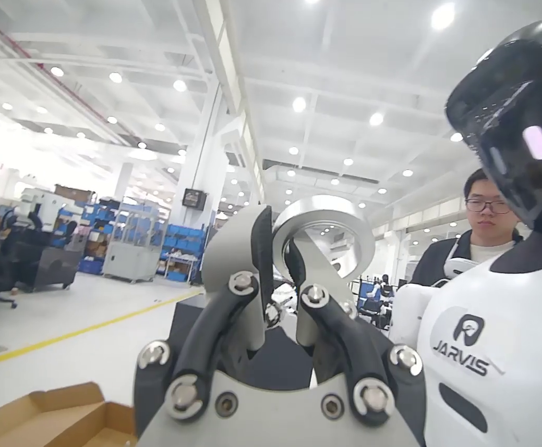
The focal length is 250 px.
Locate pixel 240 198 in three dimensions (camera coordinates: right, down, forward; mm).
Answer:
(-1036, -859, 8671)

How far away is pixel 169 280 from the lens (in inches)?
267.82

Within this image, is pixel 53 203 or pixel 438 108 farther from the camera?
pixel 438 108

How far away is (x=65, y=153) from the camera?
7.791m

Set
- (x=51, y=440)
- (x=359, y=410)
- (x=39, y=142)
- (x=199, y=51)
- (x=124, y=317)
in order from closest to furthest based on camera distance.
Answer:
1. (x=359, y=410)
2. (x=51, y=440)
3. (x=124, y=317)
4. (x=199, y=51)
5. (x=39, y=142)

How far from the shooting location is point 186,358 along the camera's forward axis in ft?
0.219

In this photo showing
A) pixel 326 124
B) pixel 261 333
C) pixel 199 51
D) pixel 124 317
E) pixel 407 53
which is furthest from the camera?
pixel 326 124

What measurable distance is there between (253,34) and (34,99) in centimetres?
640.4

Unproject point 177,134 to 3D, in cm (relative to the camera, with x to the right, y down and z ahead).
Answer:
(-269.8, -256.2, 728.2)

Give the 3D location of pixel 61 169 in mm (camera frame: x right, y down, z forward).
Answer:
(-6477, -1678, 7607)

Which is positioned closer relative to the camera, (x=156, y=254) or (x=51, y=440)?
(x=51, y=440)

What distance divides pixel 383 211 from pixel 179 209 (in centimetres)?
658.2

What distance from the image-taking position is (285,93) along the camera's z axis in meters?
5.600

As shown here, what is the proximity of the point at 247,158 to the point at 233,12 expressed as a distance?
3566mm

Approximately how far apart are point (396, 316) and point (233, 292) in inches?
19.46

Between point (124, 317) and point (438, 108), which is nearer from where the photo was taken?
point (124, 317)

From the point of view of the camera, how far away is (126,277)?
5718 mm

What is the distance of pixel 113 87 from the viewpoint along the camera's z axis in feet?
19.999

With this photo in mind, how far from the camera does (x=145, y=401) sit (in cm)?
6.1

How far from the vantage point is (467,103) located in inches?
11.63

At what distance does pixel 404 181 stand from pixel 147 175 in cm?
809.9

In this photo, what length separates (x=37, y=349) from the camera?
211.7 cm

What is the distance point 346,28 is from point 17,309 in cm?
603.2
